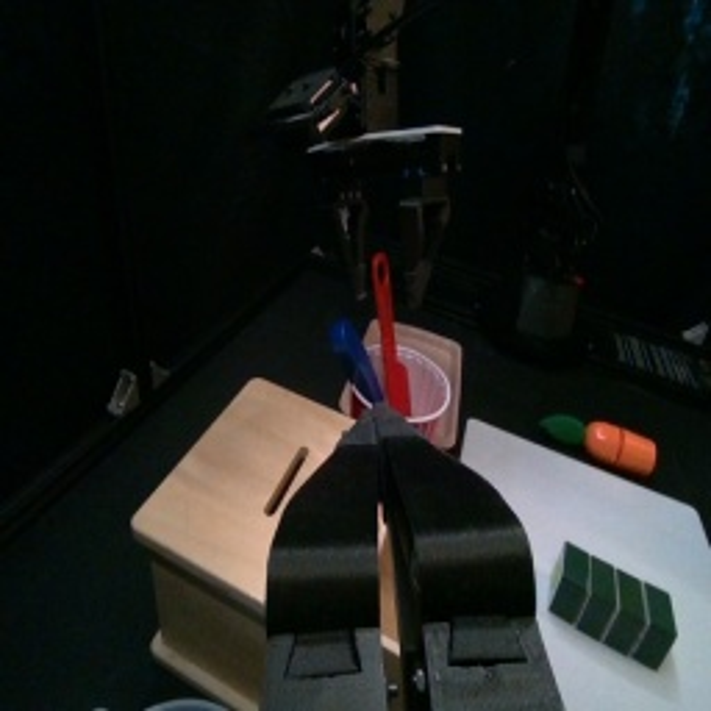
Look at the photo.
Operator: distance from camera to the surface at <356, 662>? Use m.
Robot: Roughly 0.070 metres from the viewpoint.
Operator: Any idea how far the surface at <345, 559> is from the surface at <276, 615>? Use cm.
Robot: The distance is about 1.3 centimetres.
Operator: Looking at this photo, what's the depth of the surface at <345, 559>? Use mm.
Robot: The camera is 75 millimetres from the surface at <345, 559>.
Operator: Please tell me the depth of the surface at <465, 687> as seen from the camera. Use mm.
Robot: The surface at <465, 687> sits about 70 millimetres away.
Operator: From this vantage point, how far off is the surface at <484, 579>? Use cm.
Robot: The camera is 7.3 centimetres from the surface at <484, 579>.
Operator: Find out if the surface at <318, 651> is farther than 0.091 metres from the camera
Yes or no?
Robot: no
